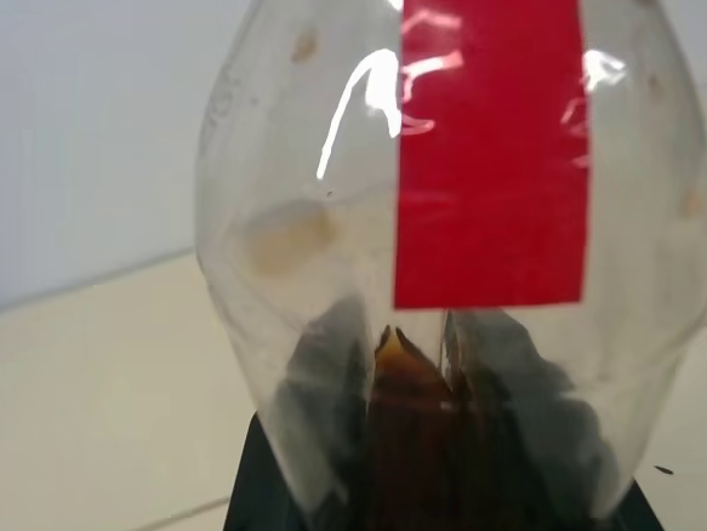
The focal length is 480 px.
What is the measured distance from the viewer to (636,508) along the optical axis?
0.211 feet

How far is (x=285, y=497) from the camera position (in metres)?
0.060

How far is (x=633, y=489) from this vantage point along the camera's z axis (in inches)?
3.11

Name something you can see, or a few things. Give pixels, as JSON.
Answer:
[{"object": "red label", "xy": [486, 144]}]

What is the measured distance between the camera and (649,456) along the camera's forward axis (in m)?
0.191
